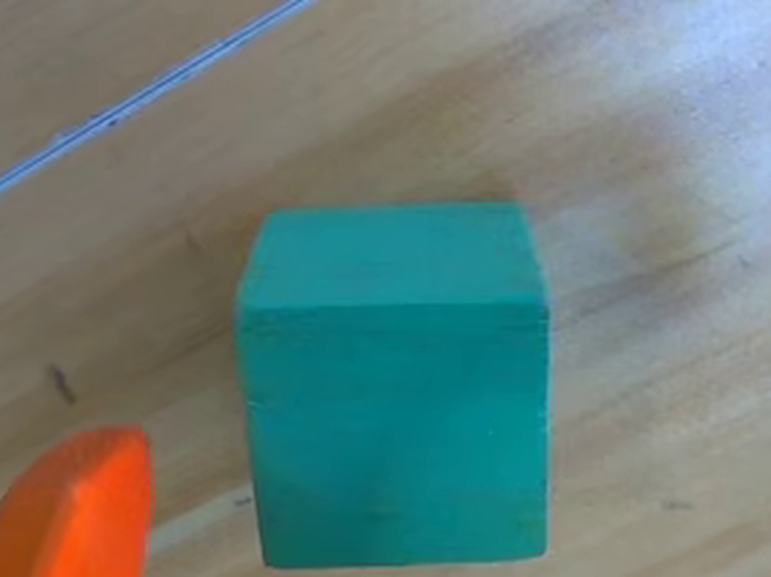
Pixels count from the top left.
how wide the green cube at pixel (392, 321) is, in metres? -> About 0.039 metres, judging by the image.
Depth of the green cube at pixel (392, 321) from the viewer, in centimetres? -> 13.5 centimetres from the camera.
